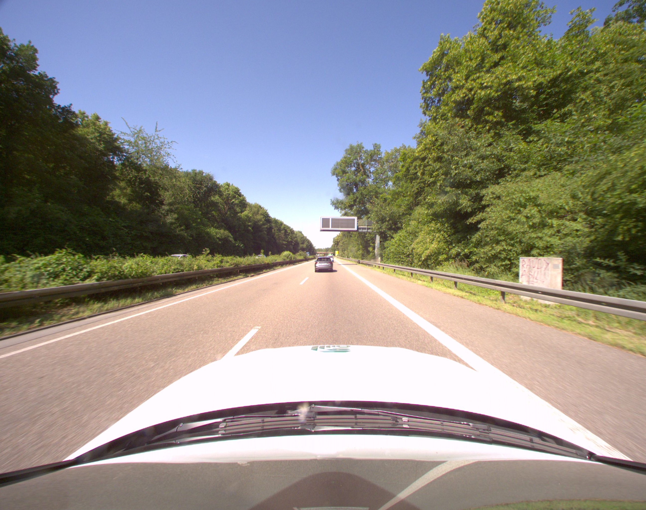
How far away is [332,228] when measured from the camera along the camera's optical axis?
36.5 meters

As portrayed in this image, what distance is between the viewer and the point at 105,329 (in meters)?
5.17

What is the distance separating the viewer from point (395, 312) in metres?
6.24

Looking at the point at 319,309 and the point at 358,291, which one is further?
the point at 358,291

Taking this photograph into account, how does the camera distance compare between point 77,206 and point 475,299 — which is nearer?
point 475,299

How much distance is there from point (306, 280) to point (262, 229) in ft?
214

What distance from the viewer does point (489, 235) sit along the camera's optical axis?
32.1 feet

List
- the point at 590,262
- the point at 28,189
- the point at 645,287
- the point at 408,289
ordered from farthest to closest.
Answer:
1. the point at 28,189
2. the point at 408,289
3. the point at 590,262
4. the point at 645,287

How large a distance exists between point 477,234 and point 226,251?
171ft

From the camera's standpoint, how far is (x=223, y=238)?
53000 millimetres

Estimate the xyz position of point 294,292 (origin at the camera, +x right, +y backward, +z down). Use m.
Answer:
(-1.37, -10.07, 1.59)

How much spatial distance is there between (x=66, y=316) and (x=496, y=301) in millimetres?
11456

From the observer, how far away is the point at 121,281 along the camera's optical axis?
25.5 feet

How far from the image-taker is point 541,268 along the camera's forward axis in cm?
703

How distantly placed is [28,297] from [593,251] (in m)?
14.8

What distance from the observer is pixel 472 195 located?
1240cm

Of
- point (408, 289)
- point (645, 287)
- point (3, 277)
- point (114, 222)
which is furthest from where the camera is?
point (114, 222)

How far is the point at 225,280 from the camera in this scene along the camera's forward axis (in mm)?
14734

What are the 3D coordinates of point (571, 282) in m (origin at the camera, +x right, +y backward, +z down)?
(7.55, -7.49, 0.90)

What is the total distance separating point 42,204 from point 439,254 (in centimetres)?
3095

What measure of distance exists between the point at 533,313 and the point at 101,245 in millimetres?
34171

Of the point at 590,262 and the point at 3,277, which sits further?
the point at 590,262

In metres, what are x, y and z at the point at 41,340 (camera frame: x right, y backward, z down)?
(-5.35, -4.53, 1.60)
